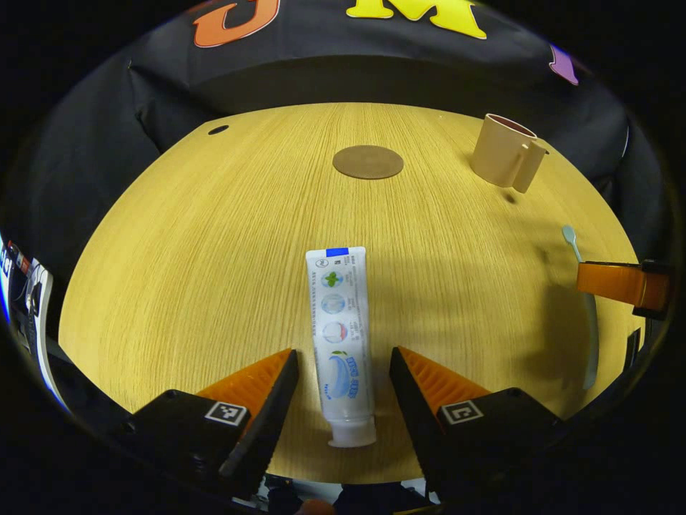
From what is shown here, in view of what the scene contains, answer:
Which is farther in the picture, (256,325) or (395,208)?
(395,208)

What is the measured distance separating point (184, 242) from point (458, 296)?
289 millimetres

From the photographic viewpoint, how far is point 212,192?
10.51 inches

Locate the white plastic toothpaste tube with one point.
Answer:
(341, 336)

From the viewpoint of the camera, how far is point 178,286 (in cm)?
18.7

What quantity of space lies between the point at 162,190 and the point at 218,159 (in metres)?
0.119

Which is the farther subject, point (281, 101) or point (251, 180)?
point (281, 101)

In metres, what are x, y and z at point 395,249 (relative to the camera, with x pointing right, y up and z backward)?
(0.047, 0.008, -0.200)

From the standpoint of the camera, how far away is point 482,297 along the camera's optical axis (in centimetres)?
16.7

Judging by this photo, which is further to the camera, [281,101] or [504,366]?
[281,101]

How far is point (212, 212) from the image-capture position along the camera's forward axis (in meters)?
0.243

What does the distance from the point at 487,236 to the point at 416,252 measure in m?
0.087

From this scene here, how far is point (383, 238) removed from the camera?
0.207m

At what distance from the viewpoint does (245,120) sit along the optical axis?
0.423 metres

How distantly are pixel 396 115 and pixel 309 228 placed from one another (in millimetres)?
371

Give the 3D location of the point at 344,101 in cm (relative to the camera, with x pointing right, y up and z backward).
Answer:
(0.0, 41.9, -42.2)

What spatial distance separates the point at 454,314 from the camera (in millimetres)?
162

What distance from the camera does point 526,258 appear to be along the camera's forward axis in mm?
186
